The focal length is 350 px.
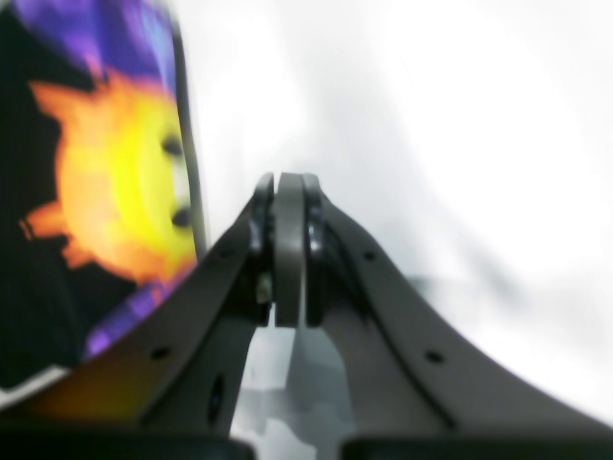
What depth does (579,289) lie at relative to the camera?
4.99 inches

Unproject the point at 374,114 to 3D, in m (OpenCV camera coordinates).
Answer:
(0.028, -0.048, 0.147)

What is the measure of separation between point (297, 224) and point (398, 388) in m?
0.05

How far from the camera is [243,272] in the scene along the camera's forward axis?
84mm

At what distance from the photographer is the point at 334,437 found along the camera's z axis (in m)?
0.16

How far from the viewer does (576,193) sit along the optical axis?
0.13m

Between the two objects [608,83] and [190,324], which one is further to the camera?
[608,83]

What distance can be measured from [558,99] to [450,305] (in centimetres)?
8.4

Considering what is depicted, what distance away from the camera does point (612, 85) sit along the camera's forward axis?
4.78 inches

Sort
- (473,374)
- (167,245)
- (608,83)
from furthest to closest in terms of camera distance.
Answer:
(167,245), (608,83), (473,374)

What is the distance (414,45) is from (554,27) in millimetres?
48

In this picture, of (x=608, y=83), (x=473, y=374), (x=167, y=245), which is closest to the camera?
(x=473, y=374)

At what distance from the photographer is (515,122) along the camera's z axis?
13.1 cm

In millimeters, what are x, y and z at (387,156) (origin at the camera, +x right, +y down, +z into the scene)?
(33, -30, 146)

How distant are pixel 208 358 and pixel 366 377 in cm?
3.6

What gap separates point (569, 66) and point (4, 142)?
29.0 cm

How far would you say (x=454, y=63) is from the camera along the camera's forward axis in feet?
0.45

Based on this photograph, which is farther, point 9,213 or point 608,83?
point 9,213

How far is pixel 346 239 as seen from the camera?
89mm

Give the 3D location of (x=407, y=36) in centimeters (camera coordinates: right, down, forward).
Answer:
(4.0, -7.8, 14.2)

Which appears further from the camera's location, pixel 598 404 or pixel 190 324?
pixel 598 404

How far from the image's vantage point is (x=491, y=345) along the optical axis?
13.7 cm

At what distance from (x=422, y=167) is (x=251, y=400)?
0.14 m
